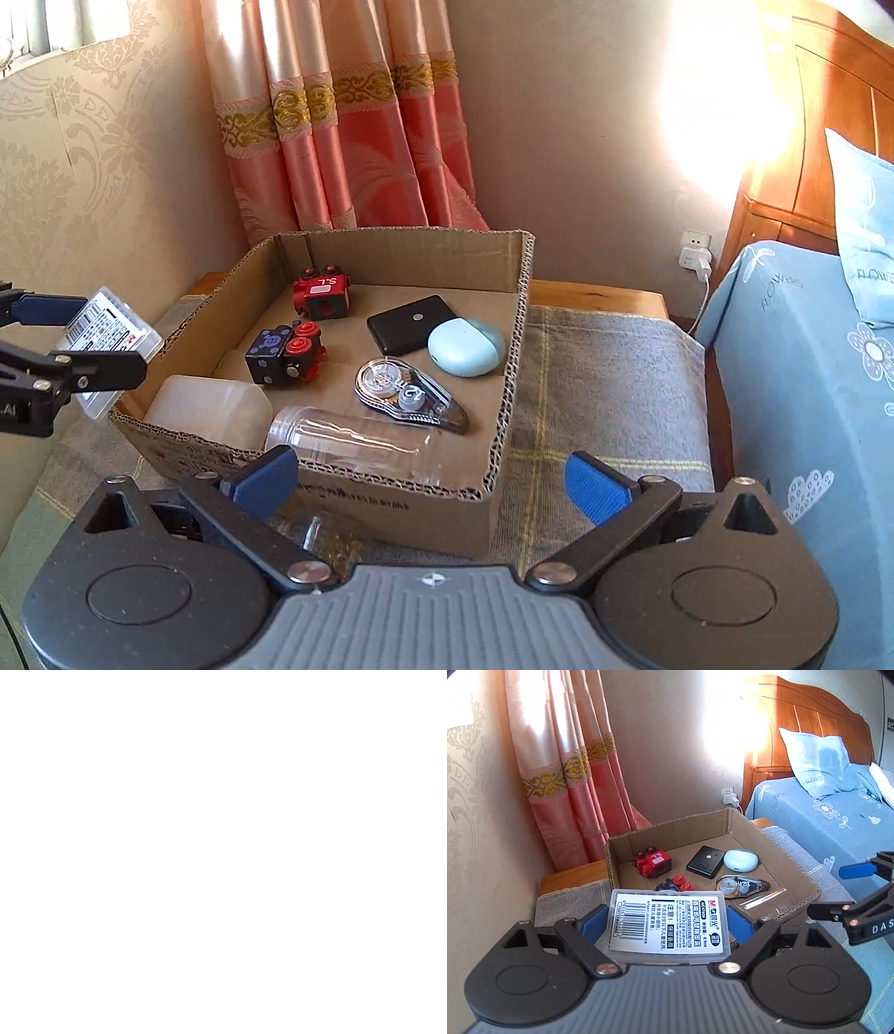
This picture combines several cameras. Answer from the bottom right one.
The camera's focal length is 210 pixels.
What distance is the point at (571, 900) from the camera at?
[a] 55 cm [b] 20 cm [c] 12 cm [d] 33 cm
d
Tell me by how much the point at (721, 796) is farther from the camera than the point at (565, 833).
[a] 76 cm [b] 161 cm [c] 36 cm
a
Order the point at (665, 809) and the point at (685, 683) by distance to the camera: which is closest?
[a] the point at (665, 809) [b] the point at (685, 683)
b
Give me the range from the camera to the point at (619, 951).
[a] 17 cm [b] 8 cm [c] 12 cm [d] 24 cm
c
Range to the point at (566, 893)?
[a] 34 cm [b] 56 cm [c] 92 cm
a
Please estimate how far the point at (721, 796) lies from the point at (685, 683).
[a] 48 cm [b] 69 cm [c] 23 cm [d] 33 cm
b
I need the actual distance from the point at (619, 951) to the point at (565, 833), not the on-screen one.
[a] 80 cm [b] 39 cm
b
